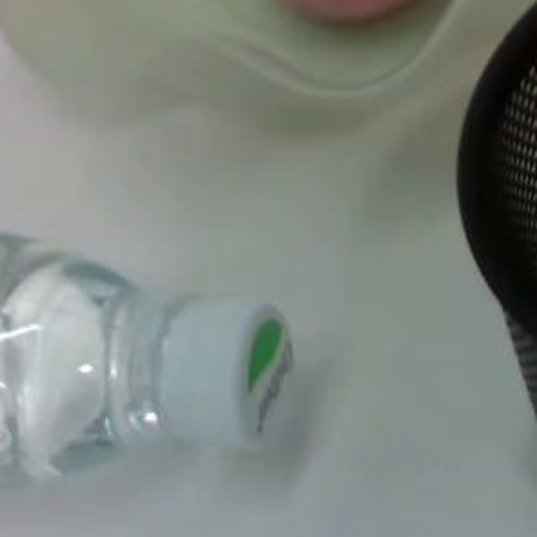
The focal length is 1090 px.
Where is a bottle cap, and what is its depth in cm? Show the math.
Position in the image: (227, 367)
Edge pixels: (227, 302), (227, 445)
Apparent size = 445 - 302 = 143 px
Actual size ≈ 3.0 cm
Depth = focal length × actual size / apparent size = 1090 × 3.0 / 143 = 22.9 cm
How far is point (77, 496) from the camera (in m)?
0.271
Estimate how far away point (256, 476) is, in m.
0.262
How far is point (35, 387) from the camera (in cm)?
23.7
